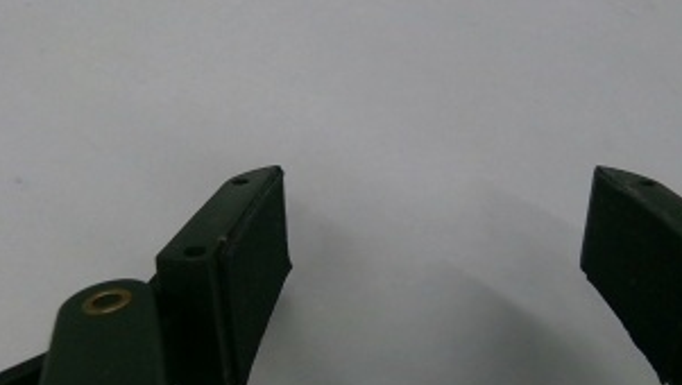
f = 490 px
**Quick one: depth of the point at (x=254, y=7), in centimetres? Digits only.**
15.7

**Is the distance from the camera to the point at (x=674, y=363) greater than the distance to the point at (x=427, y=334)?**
Nope.

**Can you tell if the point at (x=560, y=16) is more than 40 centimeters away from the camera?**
Nope.

